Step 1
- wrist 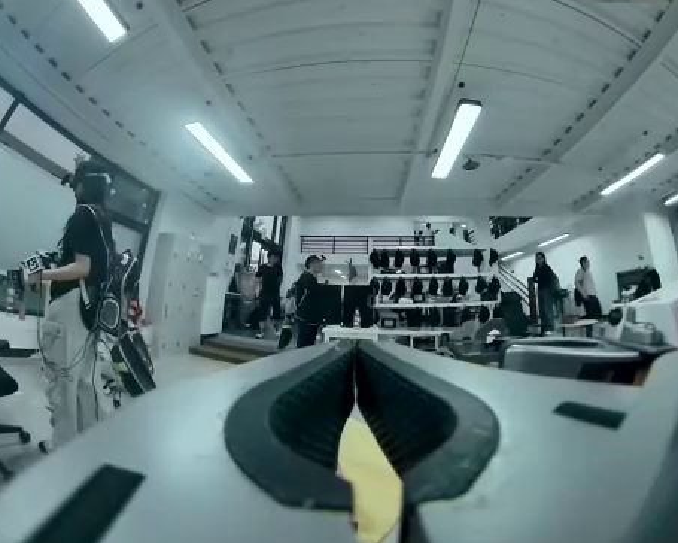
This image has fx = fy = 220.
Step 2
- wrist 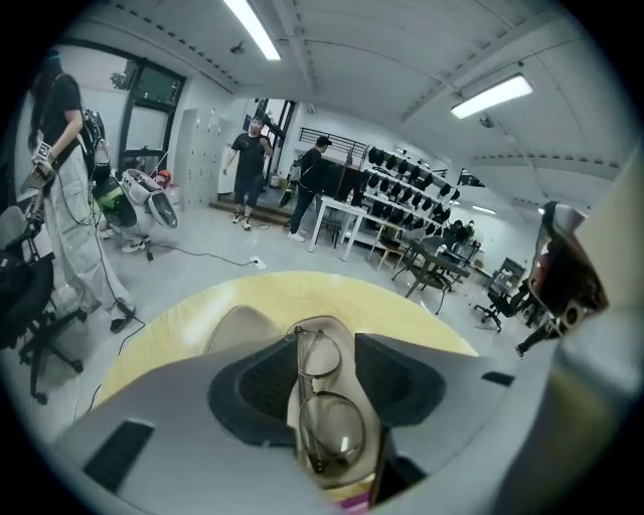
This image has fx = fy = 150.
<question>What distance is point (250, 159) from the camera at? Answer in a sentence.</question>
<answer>Looking through the camera, point (250, 159) is about 1.82 metres away.</answer>
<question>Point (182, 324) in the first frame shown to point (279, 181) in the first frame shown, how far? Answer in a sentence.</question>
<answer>As the crow flies, point (182, 324) in the first frame shown to point (279, 181) in the first frame shown is 2.65 metres.</answer>
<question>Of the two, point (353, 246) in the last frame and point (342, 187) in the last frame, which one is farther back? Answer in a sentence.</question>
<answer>Of point (353, 246) in the last frame and point (342, 187) in the last frame, the one farther from the camera is point (353, 246) in the last frame.</answer>
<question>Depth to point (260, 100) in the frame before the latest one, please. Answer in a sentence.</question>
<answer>Relative to the camera, point (260, 100) in the frame before the latest one sits at a depth of 1.75 metres.</answer>
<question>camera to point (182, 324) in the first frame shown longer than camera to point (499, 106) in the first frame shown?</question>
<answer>yep</answer>
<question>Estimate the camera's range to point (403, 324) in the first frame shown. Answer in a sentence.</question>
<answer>The camera sees point (403, 324) in the first frame shown at a depth of 3.27 metres.</answer>
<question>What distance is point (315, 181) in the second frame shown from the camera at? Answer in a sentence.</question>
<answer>Point (315, 181) in the second frame shown lies at roughly 1.85 metres from the camera.</answer>
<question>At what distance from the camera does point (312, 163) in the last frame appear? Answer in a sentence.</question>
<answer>The photo places point (312, 163) in the last frame at a depth of 1.82 metres.</answer>
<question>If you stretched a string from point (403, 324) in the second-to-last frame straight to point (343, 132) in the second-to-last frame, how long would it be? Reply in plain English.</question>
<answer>Straight-line distance, point (403, 324) in the second-to-last frame to point (343, 132) in the second-to-last frame: 2.74 metres.</answer>
